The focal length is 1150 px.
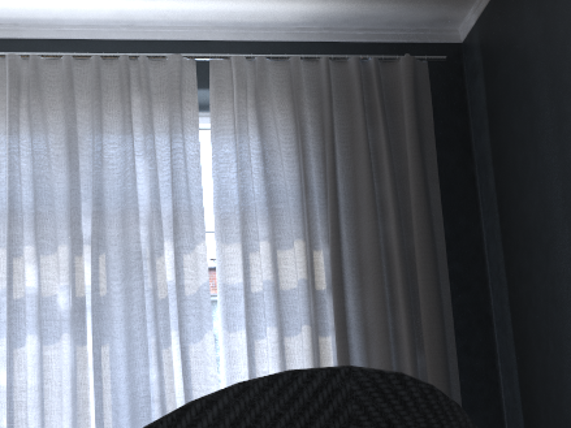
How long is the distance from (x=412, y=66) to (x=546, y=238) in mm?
1031

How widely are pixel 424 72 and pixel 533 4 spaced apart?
67 cm

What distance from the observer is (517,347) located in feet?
15.0

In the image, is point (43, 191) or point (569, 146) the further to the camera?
point (43, 191)

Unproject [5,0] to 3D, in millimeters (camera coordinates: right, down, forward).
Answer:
(-1120, -851, 4696)

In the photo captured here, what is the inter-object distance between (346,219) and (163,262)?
2.54 feet

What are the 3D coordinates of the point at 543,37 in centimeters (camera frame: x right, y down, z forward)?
(95, -65, 430)

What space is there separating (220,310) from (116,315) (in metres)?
0.40

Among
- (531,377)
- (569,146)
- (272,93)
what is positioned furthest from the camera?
(272,93)

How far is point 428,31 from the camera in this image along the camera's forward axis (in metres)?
5.18

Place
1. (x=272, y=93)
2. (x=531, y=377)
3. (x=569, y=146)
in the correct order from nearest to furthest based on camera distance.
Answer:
(x=569, y=146) < (x=531, y=377) < (x=272, y=93)

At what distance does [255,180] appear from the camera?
4.67m

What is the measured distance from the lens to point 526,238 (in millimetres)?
4469

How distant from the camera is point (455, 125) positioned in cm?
508

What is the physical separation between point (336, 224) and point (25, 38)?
5.02ft

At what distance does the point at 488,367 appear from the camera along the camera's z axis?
15.6ft

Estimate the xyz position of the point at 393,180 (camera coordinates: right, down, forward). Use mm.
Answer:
(439, -136, 4712)

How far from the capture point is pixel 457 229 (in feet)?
16.2

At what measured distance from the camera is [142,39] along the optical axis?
4.98m

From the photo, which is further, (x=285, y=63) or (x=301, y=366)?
(x=285, y=63)

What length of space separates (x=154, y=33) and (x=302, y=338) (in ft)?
4.88

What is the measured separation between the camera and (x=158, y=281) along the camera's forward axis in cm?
440

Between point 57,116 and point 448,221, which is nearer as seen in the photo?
point 57,116
